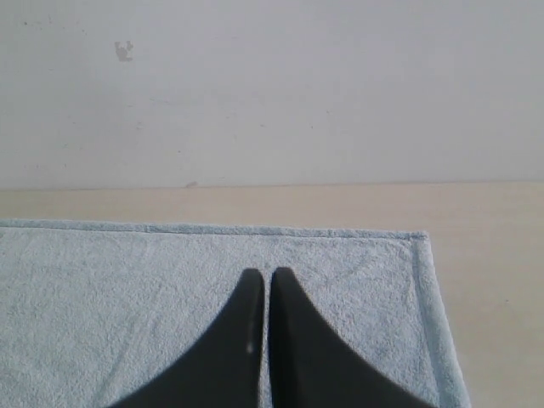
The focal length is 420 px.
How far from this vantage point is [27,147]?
28.80 inches

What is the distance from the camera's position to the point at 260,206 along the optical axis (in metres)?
0.64

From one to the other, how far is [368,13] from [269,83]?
16.5 centimetres

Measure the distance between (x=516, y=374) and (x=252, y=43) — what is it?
49.6 centimetres

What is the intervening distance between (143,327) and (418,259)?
0.30 m

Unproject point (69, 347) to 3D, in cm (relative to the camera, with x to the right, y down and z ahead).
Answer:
(-19.0, 15.1, 39.9)

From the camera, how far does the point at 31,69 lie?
66.6 centimetres

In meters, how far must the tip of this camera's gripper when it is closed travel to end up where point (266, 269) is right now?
0.37

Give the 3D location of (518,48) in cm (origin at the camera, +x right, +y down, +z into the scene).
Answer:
(32.9, -18.4, 56.0)

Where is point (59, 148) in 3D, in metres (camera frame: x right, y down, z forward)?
(-0.362, -0.066, 0.725)

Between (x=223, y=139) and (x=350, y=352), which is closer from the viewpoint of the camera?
(x=350, y=352)

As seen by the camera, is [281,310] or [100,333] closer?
[281,310]

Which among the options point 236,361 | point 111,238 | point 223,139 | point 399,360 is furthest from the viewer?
point 223,139

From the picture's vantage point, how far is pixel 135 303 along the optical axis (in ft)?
1.47

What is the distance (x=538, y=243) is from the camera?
1.625ft

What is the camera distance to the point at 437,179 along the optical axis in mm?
664

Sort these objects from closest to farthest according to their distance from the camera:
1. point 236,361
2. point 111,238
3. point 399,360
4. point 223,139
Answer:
1. point 236,361
2. point 399,360
3. point 111,238
4. point 223,139

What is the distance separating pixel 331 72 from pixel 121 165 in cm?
38.7

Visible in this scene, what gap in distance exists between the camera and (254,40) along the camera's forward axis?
1.965ft

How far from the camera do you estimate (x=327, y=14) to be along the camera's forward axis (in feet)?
1.87

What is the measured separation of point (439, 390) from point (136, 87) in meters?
0.57

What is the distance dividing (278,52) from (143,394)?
0.59 metres

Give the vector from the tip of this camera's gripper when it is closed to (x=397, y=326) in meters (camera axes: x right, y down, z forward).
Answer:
(0.118, 0.098, 0.270)

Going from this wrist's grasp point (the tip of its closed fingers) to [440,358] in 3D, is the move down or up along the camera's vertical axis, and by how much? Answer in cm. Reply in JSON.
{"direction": "down", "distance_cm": 11.4}

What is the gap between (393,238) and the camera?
52.0 cm

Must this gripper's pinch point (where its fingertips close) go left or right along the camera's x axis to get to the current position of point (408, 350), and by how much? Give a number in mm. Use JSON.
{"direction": "right", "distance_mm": 120}

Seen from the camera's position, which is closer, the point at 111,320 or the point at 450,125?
the point at 111,320
